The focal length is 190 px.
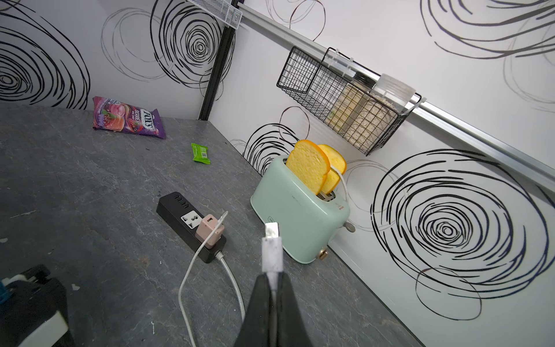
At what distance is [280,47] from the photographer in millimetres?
648

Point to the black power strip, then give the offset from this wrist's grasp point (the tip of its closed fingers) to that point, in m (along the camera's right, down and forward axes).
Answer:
(180, 210), offset (-0.190, 0.022, 0.306)

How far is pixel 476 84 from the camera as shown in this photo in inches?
15.33

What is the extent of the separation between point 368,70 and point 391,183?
0.905 feet

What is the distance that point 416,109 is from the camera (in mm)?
431

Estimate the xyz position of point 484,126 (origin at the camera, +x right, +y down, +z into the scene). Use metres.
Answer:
(0.428, -0.086, 0.391)

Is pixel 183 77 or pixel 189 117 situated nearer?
pixel 183 77

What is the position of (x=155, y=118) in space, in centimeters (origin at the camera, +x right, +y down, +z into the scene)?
(-37.8, -16.4, 62.9)

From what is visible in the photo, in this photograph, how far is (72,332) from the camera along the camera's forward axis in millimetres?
234

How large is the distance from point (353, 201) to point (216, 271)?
0.412 metres

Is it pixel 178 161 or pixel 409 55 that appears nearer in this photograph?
pixel 409 55

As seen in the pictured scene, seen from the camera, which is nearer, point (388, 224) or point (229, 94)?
point (388, 224)

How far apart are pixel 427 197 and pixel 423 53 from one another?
308 mm

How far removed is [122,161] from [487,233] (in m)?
0.835

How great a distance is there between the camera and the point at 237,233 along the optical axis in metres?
0.466

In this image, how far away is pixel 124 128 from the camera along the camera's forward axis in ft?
1.746

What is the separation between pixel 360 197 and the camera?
1.837 feet

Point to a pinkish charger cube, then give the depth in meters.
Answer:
[210, 231], 0.348 meters

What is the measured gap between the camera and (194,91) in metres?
0.805
